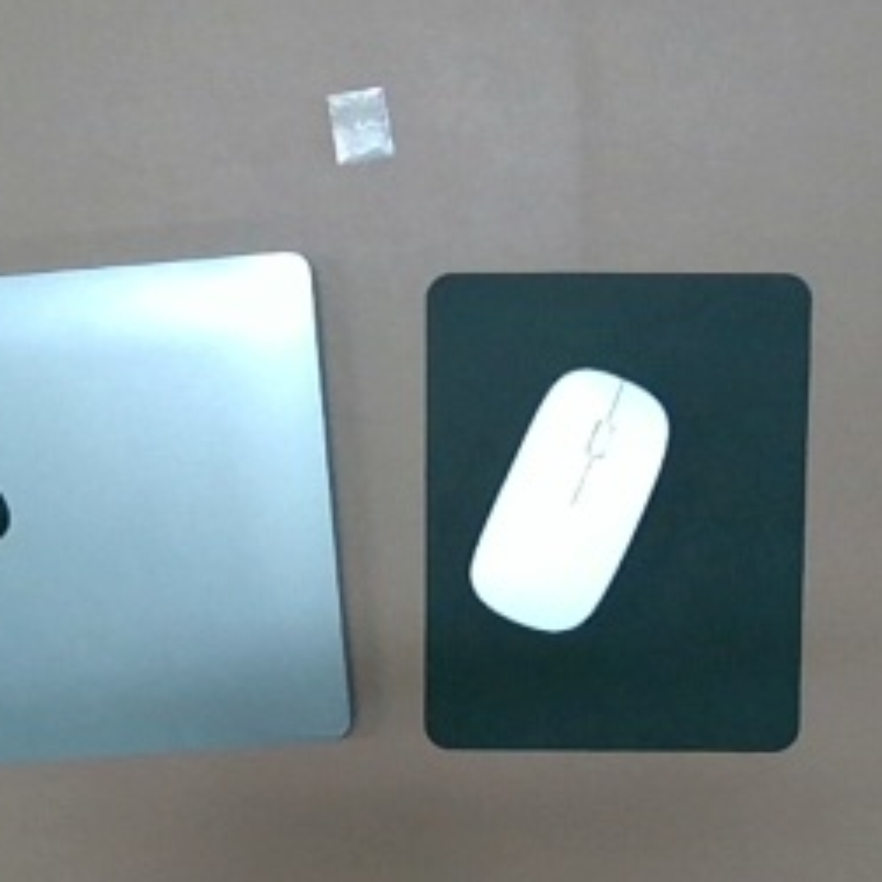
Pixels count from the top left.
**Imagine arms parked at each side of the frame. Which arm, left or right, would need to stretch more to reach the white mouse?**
left

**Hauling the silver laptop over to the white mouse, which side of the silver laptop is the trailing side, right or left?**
left

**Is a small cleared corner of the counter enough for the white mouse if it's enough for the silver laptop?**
yes

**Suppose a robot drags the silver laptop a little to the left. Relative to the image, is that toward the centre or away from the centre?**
away from the centre

